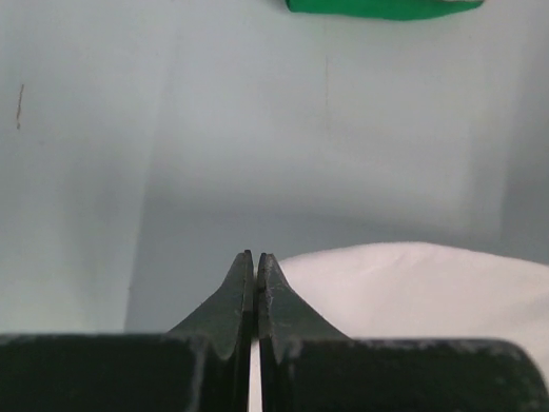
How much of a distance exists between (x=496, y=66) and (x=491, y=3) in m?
0.057

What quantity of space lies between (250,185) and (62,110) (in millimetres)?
126

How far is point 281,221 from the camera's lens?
30.1 cm

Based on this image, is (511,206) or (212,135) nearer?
(212,135)

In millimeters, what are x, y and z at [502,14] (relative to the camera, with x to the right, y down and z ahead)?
(215, -181, 397)

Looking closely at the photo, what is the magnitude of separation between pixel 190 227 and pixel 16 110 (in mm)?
121

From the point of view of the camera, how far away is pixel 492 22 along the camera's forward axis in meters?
0.391

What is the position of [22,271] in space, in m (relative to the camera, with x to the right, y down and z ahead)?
(-0.144, 0.037, 0.228)

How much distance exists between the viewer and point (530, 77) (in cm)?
41.8

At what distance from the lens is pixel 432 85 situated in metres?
0.361

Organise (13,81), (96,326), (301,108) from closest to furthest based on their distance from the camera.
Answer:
(13,81) < (96,326) < (301,108)

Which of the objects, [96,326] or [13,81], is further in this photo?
[96,326]

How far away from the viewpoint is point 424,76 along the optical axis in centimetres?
35.6

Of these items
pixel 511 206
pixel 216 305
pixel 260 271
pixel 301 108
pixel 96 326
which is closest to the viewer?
pixel 216 305

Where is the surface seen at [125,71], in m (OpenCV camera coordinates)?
(-0.091, -0.083, 0.250)

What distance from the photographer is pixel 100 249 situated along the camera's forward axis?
9.71 inches

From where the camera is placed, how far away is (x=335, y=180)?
0.320 m

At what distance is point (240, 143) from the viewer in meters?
0.285

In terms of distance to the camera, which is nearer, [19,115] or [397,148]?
[19,115]

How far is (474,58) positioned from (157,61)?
0.947ft

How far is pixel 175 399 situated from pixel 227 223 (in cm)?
25.2

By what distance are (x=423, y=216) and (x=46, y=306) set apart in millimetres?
295

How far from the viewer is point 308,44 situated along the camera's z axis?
1.002 feet
